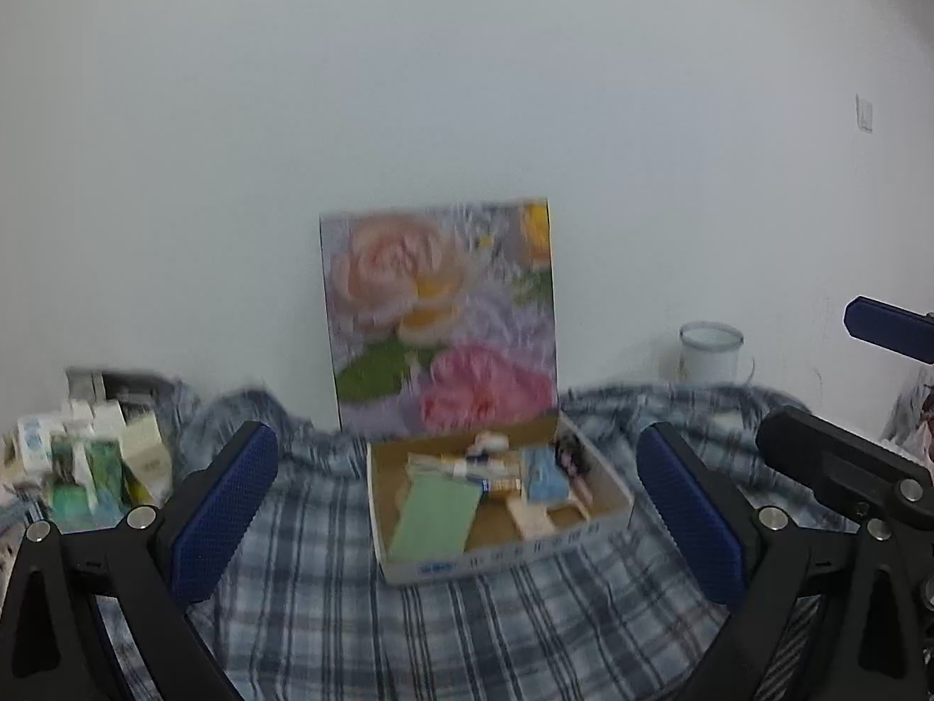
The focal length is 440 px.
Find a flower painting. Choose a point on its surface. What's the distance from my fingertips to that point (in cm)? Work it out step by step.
Where the fingertips would meet: at (458, 410), depth: about 13.1 cm
Flower painting: at (437, 298), depth: about 54.5 cm
Ahead = object depth - fingertip depth = 54.5 - 13.1 = 41.4 cm
Right of the fingertips: about -2.6 cm
Down from the fingertips: about -3.4 cm
Distance = sqrt(ahead^2 + right^2 + down^2) = sqrt(41.4^2 + (-2.6)^2 + (-3.4)^2) = 41.6 cm
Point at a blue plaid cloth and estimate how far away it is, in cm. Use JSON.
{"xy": [579, 643], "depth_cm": 23.8}
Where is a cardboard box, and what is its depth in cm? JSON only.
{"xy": [496, 547], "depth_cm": 31.6}
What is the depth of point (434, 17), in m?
0.50
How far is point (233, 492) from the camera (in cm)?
7.8
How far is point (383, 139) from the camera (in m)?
0.53
